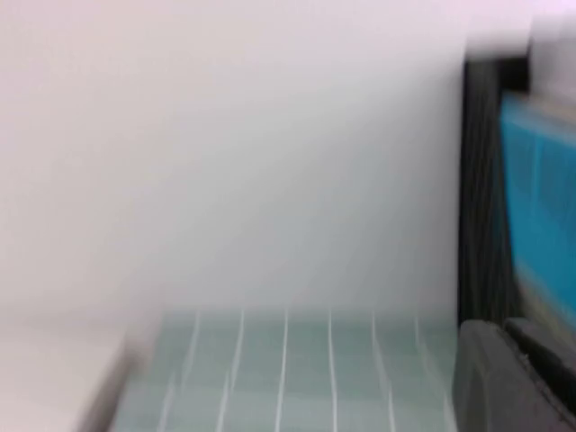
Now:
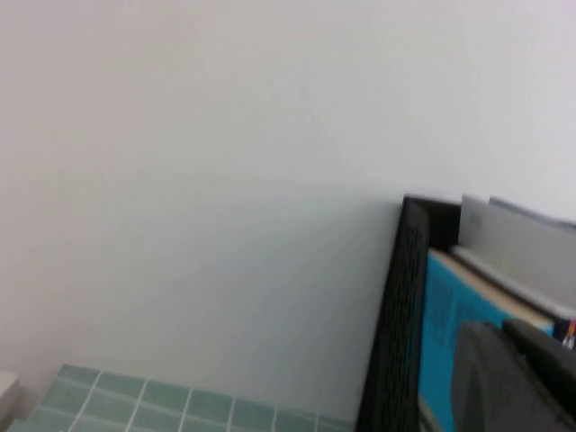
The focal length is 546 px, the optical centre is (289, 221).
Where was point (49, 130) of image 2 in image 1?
[92, 110]
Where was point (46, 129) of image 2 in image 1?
[89, 110]
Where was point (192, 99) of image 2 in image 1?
[217, 44]
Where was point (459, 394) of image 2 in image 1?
on the gripper
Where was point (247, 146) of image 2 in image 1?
[283, 78]
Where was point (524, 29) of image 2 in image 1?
out of view
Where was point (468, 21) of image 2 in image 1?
out of view
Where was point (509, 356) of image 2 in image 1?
on the gripper
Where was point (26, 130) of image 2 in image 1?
[72, 117]
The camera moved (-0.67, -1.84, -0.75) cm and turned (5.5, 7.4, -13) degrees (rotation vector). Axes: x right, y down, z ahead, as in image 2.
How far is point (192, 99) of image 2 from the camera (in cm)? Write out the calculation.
In image 1: (217, 44)
Lens distortion: small
With the camera's turn undone = (217, 44) rotated by (-5.5, -7.4, 13) degrees = (183, 78)
Parallax in y = 78 − 99 = -21 px
Pixels from centre = 78 − 221 = -143 px
Depth = (focal length × move down − pixels from centre × move ahead) ÷ parallax = (546 × (-1.84) − (-143) × (-0.75)) ÷ (-21) = (-1004.64 − 107.25) ÷ (-21) = -1111.89 ÷ (-21) = 52.9 cm
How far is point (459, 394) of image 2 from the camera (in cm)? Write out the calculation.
In image 1: it moves with the camera, so can't triangulate
Depth ≈ 11.0 cm
